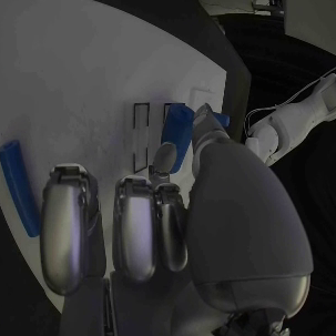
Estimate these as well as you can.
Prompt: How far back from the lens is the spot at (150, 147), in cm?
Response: 16.5 centimeters

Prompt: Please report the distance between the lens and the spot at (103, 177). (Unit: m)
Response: 0.131 meters

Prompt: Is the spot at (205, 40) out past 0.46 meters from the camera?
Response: nope

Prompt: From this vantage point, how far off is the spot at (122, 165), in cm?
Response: 14.5 centimeters

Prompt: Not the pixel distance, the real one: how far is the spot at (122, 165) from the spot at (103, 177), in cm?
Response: 2.2 centimeters

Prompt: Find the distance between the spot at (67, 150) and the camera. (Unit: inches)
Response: 3.9 inches

